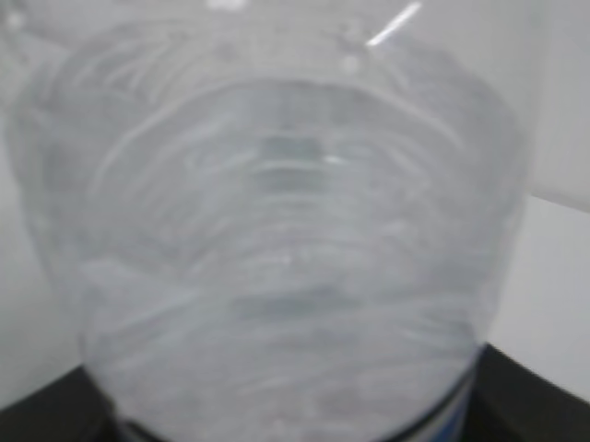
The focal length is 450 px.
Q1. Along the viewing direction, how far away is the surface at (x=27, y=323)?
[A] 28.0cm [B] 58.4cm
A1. A

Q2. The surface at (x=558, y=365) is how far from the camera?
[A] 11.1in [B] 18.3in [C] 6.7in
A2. A

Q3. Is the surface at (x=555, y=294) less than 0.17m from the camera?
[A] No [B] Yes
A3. A

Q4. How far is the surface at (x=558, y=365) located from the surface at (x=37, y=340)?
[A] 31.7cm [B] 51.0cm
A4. A

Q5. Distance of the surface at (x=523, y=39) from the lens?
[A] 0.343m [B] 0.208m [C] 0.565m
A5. A

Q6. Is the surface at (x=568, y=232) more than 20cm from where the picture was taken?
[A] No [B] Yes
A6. B

